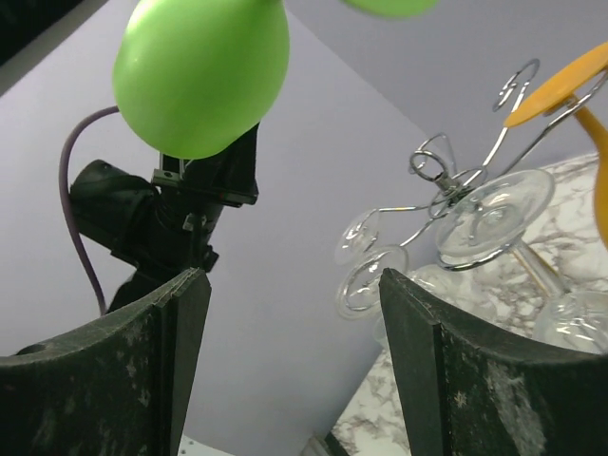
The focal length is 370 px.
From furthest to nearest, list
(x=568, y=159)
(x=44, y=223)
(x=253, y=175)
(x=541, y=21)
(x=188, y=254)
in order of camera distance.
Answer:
1. (x=568, y=159)
2. (x=44, y=223)
3. (x=541, y=21)
4. (x=188, y=254)
5. (x=253, y=175)

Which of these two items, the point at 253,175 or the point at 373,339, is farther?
the point at 373,339

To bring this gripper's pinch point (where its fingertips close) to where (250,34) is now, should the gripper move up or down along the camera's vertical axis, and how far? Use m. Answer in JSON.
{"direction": "up", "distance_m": 0.099}

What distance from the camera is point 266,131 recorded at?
0.836 metres

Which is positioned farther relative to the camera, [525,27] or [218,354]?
[218,354]

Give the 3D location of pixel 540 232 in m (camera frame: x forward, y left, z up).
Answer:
(0.671, -0.424, -0.003)

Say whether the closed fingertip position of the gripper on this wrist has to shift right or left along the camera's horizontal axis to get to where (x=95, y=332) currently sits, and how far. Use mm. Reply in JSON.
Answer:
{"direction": "left", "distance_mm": 43}

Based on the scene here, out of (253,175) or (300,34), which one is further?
(300,34)

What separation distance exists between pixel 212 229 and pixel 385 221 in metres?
0.623

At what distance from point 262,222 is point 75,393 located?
0.754 meters

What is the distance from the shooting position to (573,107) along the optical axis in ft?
0.703

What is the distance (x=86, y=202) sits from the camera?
0.334 metres

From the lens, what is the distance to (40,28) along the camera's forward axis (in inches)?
79.78

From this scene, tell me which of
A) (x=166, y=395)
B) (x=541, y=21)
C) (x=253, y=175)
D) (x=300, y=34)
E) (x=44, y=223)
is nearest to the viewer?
(x=166, y=395)

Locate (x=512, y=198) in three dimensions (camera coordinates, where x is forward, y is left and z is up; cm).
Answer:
(20.6, -11.5, 1.8)

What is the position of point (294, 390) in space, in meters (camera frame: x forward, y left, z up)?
(0.806, 0.028, -0.348)

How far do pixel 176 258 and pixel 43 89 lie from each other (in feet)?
1.991

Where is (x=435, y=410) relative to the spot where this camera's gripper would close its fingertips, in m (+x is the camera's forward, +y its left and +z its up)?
(-0.065, -0.035, -0.022)

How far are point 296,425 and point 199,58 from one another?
0.815 meters

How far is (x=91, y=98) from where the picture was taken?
2.412ft

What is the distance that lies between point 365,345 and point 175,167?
2.280 feet

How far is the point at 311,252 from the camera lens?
0.842 metres

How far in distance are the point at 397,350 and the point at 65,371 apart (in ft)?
0.304

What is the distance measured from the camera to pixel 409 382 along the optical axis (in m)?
0.106

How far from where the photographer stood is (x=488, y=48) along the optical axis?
663mm

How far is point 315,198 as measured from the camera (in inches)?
33.75

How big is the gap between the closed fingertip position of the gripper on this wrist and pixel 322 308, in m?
0.709
